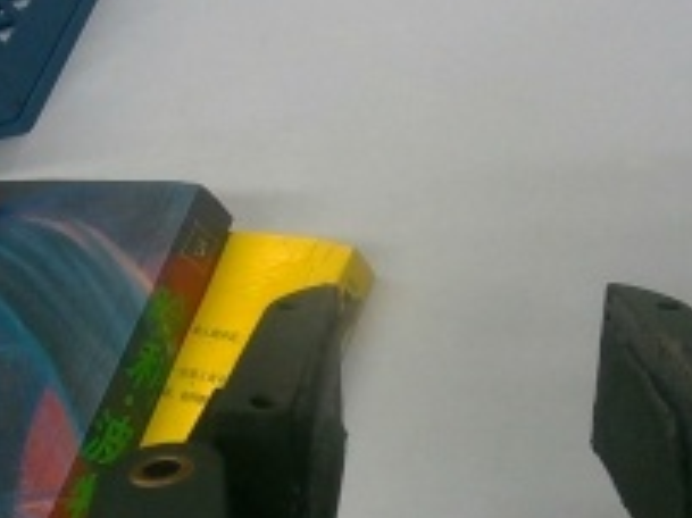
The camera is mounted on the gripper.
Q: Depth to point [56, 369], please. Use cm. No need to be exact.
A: 18 cm
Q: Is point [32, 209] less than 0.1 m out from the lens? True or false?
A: false
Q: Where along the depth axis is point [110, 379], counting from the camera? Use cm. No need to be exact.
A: 17 cm
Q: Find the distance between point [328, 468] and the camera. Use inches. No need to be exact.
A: 3 in
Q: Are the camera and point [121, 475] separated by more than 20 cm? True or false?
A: false
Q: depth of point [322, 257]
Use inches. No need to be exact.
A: 7 in
